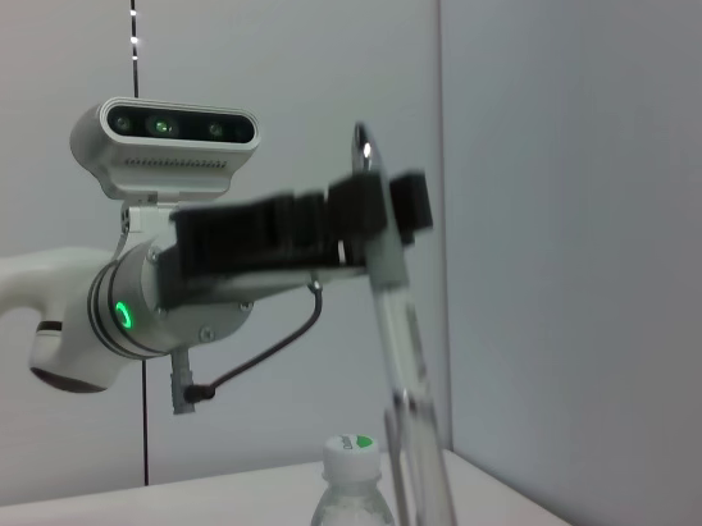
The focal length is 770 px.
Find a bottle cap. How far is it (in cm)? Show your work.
Position in the image: (350, 454)
Edges: (324, 459), (379, 459)
Apparent size = 379 - 324 = 55 px
Real size ≈ 3.0 cm
Distance from the camera = focal length × real size / apparent size = 770 × 3.0 / 55 = 42.0 cm
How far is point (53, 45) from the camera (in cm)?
82.6
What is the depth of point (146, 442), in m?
0.874
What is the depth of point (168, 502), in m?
0.809
